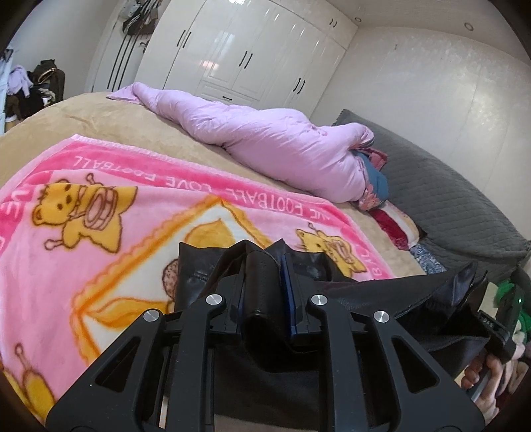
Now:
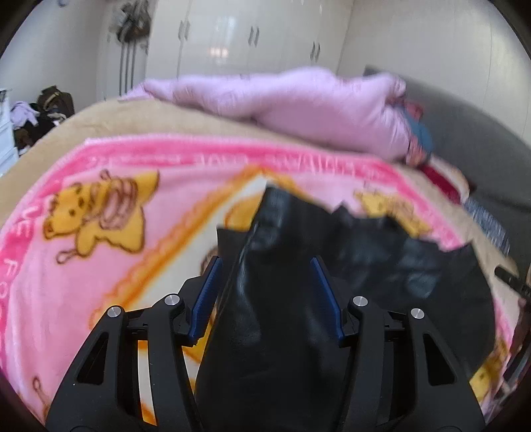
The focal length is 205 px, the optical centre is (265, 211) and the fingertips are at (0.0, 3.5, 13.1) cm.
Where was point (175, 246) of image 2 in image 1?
[145, 253]
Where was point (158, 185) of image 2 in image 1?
[135, 199]
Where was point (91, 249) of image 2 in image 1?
[75, 243]
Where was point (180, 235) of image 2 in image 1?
[149, 244]
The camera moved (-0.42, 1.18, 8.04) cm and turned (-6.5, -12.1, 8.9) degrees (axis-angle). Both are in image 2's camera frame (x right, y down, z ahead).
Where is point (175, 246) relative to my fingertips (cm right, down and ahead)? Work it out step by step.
Match in image 1: (145, 253)
Lens distortion: too large to triangulate
Estimated depth ~ 23.8 cm
Right of the camera ~ -11.3 cm
Down from the camera ~ 4.4 cm
From the fingertips = (right, down, depth) - fingertips = (-11.3, 4.4, 23.8) - (0.0, 3.5, 13.1) = (-11.3, 0.9, 10.7) cm
Between the fingers? no
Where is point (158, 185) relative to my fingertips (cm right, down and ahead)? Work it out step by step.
Match in image 1: (135, 199)
Lens distortion: too large to triangulate
Estimated depth ~ 30.3 cm
Right of the camera ~ -17.7 cm
Down from the camera ~ -4.3 cm
From the fingertips = (right, down, depth) - fingertips = (-17.7, -4.3, 30.3) - (0.0, 3.5, 13.1) = (-17.7, -7.8, 17.2) cm
Between the fingers? no
